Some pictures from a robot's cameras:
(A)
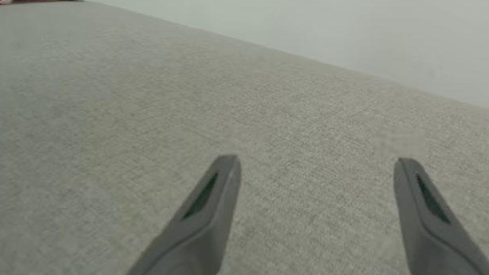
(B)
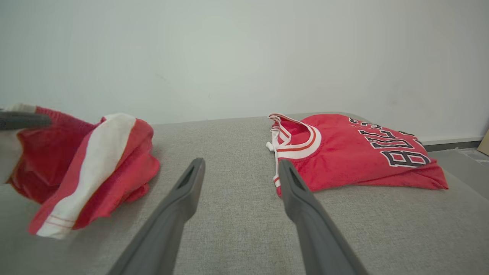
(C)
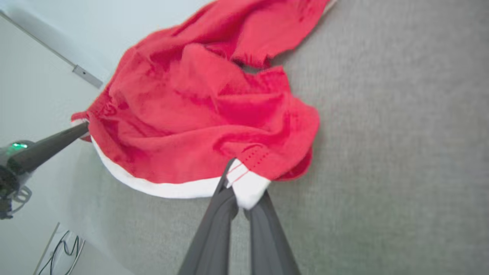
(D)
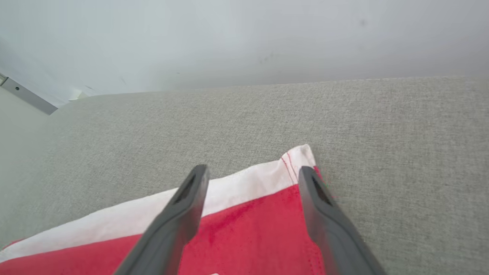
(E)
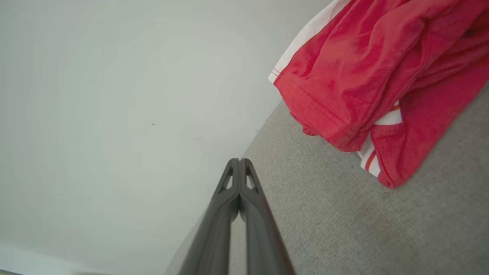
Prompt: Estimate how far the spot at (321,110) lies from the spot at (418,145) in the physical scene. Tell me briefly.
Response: 73 millimetres

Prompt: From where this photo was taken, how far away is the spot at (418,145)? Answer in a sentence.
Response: That's 135 millimetres.

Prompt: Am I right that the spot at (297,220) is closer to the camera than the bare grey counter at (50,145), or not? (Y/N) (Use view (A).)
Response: Y

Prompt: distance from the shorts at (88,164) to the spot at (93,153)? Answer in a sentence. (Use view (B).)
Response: I'd say 13 millimetres.

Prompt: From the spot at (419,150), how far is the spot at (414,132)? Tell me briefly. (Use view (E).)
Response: Best guess: 13 millimetres.

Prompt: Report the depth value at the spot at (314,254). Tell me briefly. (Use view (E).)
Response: Roughly 189 millimetres.

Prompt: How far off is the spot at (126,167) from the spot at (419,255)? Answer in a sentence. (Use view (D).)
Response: I'd say 298 millimetres.

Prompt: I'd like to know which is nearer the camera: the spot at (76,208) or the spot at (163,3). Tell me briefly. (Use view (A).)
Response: Going with the spot at (76,208).

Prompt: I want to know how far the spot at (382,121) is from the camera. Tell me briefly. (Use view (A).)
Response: Estimated at 249 millimetres.

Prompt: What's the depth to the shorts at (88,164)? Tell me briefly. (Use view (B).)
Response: Roughly 186 millimetres from the viewpoint.

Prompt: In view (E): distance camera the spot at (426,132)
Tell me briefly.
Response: About 133 millimetres.

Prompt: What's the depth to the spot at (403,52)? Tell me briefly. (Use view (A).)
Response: 486 millimetres or so.

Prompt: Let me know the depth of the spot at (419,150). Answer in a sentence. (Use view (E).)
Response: I'd say 135 millimetres.

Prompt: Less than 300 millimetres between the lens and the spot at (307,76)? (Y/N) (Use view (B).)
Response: N

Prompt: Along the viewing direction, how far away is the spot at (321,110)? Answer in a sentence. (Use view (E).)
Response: I'd estimate 139 millimetres.

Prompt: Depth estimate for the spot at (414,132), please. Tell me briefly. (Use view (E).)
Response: Maybe 135 millimetres.

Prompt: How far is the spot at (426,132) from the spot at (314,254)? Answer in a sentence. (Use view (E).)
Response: My estimate is 145 millimetres.

